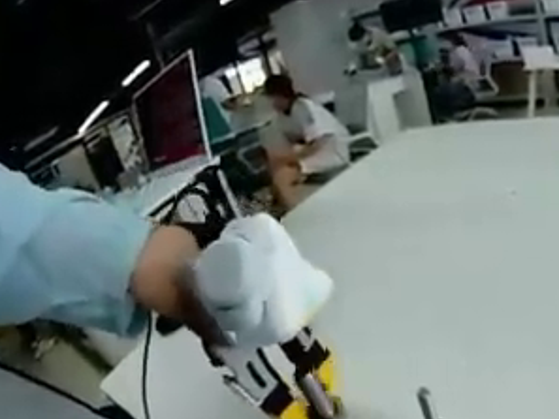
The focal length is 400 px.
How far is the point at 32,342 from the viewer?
404.4cm

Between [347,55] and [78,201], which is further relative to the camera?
[347,55]

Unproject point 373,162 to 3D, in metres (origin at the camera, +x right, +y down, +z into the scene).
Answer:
(0.252, -0.134, 1.072)

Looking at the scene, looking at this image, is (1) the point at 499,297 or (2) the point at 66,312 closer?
(2) the point at 66,312

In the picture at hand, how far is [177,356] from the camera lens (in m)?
0.545

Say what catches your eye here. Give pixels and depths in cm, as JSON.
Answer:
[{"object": "monitor", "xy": [168, 115], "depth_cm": 91.9}]

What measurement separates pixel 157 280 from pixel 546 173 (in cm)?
68.8

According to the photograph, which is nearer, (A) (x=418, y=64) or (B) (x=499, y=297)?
(B) (x=499, y=297)

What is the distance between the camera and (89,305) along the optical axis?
0.884 ft

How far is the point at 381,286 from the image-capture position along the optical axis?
496mm

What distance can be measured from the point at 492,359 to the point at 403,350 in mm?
94

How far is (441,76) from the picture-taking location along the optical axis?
4.192 meters

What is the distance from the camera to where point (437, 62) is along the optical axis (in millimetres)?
3922

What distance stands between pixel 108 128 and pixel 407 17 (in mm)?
4299

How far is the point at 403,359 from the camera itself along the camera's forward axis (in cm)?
35.5

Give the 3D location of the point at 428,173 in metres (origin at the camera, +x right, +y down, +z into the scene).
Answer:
(0.322, -0.088, 0.838)

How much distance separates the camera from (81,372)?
285.1 cm

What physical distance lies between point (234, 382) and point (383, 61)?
15.400 ft
